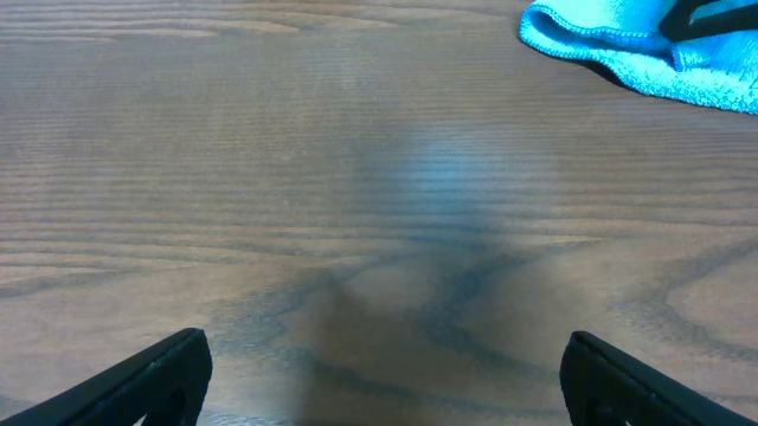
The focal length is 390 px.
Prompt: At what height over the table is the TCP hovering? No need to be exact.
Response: 0.10 meters

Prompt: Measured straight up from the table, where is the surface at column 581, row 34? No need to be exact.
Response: 0.02 meters

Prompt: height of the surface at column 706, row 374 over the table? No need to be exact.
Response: 0.00 meters

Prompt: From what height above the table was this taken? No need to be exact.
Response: 0.20 meters

